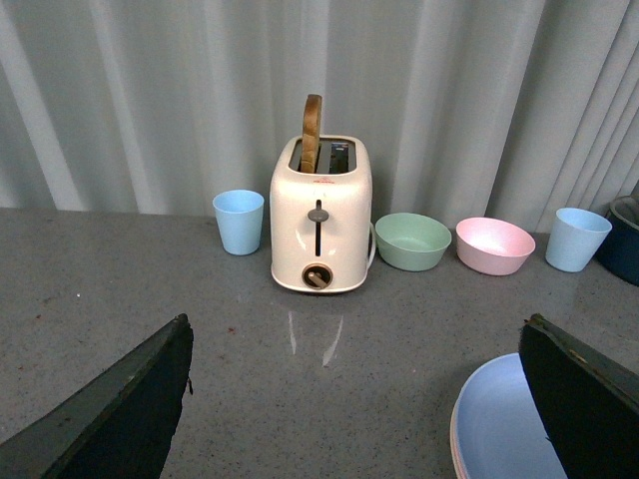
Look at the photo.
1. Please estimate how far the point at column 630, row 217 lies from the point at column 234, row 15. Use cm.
About 68.4 centimeters, straight-line.
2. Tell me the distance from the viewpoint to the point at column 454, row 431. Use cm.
Roughly 34.5 centimeters from the viewpoint.
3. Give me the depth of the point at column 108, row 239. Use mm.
Roughly 679 millimeters.
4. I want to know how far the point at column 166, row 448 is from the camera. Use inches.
Roughly 3.4 inches.
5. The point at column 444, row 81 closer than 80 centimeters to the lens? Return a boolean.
True
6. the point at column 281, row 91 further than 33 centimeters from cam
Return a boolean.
True
